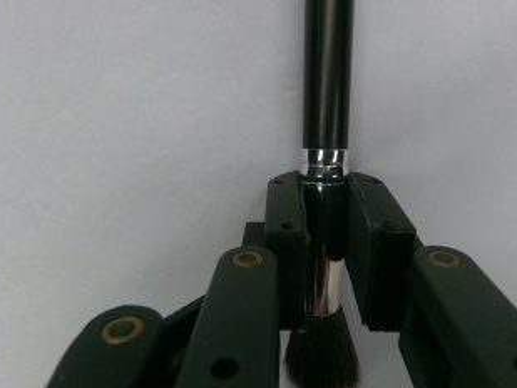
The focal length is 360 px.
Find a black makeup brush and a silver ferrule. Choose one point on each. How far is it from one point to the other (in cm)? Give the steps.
Black makeup brush: at (322, 355), depth ≈ 9.2 cm
Silver ferrule: at (323, 163), depth ≈ 8.6 cm
Difference in the image plane ≈ 4.8 cm
Depth difference = 9.2 - 8.6 = 0.6 cm
Total distance = sqrt(difference in the image plane^2 + depth difference^2) = sqrt(4.8^2 + 0.6^2) = 4.8 cm
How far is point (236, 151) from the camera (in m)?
0.108
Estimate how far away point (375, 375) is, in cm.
12.7
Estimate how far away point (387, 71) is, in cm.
10.1
